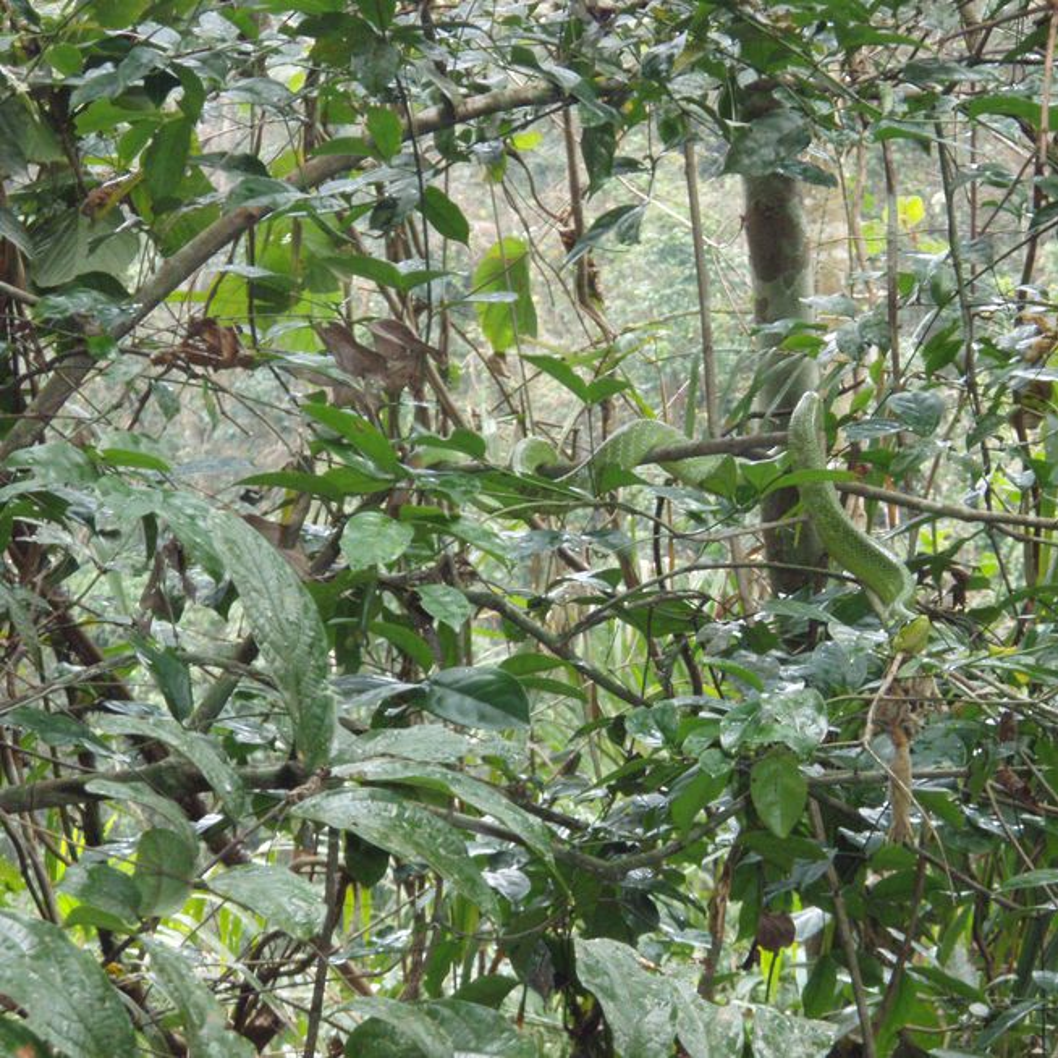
Question: distance the branch @ (688,450) and the tree trunk @ (774,363)
Round it. Tell me briefly.
Answer: That's roughly 0.5 m.

Question: Camera-wise, the green leaf @ (282,631) or the tree trunk @ (774,363), which is closer? Tell me briefly.
Answer: It looks like the green leaf is nearer.

Question: Does the tree trunk @ (774,363) fit in 0.038 m of space side to side? (Y/N)
Answer: N.

Question: Determine whether the branch @ (688,450) is wider than 0.029 m. (Y/N)
Answer: N.

